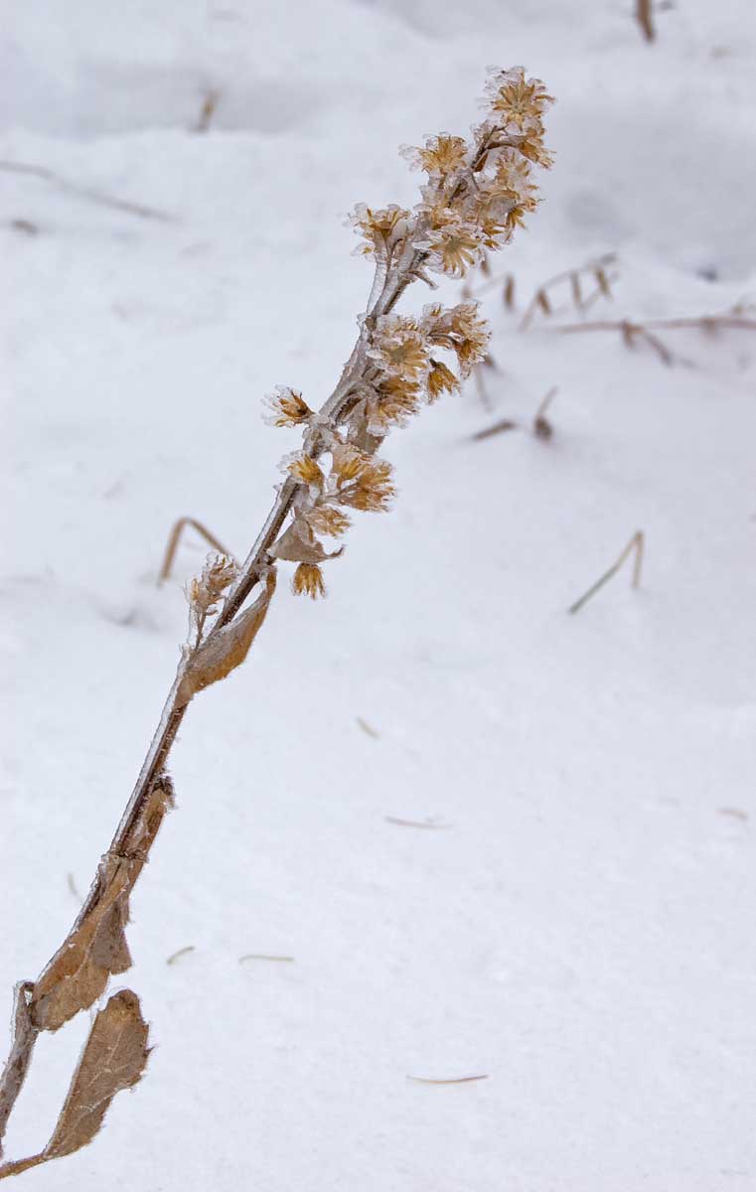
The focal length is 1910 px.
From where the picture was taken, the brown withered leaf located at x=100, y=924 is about 36.3 centimetres away.
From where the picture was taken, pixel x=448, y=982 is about 50.8 centimetres away.
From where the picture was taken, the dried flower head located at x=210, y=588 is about 35.8 centimetres away.
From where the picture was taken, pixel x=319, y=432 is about 35.0 centimetres away.
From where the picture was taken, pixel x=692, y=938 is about 53.8 centimetres away.
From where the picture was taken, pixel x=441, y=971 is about 51.3 centimetres away.
